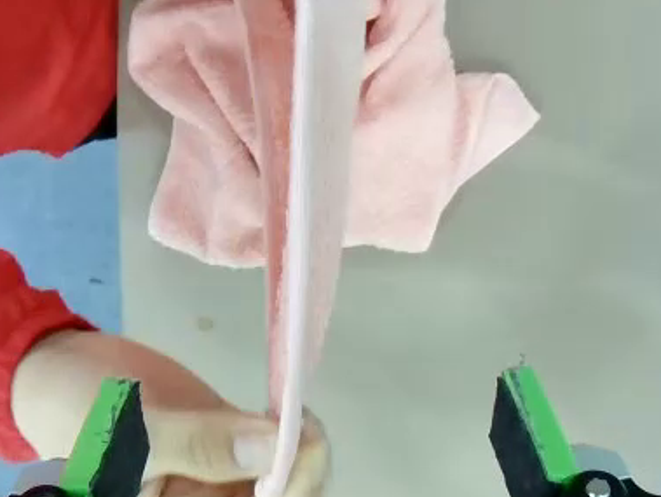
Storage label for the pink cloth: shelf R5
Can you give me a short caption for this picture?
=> A person in red sleeves holds up pink fabric over a pale table while an open gripper waits nearby.
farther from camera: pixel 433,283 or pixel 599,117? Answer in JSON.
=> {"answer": "pixel 433,283"}
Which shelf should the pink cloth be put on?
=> The pink cloth should go on shelf R5.
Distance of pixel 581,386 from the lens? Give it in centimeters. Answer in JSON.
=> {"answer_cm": 56.1}
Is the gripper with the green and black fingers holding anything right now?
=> No, its fingers are open and nothing is between them.
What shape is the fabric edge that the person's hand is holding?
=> A long, narrow strip
